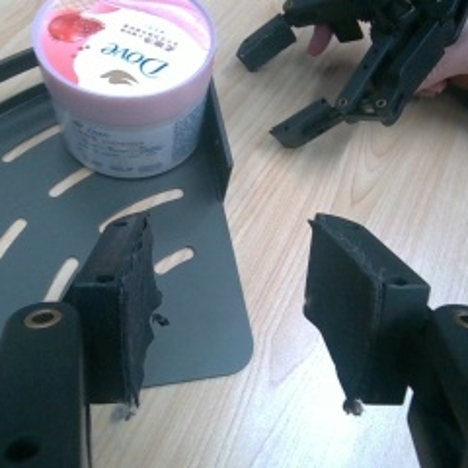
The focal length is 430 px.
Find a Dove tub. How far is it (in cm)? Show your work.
Position in the image: (125, 49)
Edges: (47, 88), (207, 88)
Apparent size = 207 - 47 = 160 px
Actual size ≈ 8.2 cm
Distance from the camera = focal length × actual size / apparent size = 430 × 8.2 / 160 = 22.0 cm
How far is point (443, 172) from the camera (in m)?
0.291
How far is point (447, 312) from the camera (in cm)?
7.1
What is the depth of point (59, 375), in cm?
5.9
